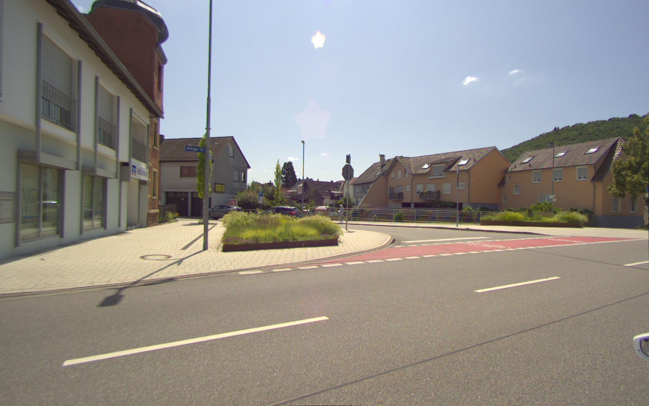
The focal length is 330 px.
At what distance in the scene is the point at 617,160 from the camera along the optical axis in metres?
30.8

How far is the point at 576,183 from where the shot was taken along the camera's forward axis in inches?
1492

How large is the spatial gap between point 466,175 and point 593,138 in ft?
47.4

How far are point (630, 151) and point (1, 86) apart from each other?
4273cm

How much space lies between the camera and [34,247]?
28.8 feet

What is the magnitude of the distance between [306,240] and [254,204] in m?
29.5

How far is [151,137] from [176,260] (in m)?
14.2

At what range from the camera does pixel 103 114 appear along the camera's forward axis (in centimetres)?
1268

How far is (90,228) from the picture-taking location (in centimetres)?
1220

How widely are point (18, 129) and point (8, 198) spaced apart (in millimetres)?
1664

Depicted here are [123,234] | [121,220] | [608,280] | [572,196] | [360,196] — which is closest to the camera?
[608,280]

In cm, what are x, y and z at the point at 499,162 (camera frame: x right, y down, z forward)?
(2468, -591, 4767)

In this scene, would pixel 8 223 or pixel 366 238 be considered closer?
pixel 8 223

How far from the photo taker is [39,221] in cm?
905

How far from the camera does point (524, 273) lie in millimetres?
7473

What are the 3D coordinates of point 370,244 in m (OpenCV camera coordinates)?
(1.58, 1.34, 11.97)

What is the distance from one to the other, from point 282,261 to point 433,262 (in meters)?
3.98

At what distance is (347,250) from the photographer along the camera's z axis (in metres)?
10.4

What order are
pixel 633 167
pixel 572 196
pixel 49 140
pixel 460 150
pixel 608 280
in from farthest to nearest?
pixel 460 150
pixel 572 196
pixel 633 167
pixel 49 140
pixel 608 280

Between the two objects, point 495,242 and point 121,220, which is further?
point 121,220

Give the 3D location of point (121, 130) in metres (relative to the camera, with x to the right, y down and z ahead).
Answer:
(-8.76, -3.05, 14.16)

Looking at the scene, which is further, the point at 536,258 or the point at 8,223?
the point at 536,258

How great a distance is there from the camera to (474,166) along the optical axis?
46360mm
